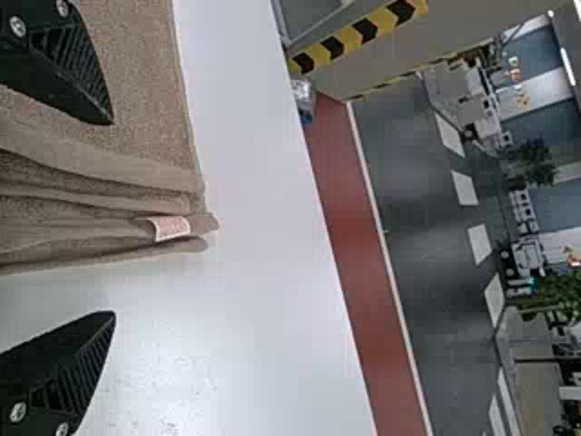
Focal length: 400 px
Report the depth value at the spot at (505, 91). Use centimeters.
1118.4 centimeters
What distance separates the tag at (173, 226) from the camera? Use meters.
0.262 meters
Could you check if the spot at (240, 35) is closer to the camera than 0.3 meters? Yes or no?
no
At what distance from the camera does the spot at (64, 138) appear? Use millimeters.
207 millimeters
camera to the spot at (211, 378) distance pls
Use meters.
0.265 meters
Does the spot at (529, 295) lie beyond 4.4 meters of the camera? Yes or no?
yes
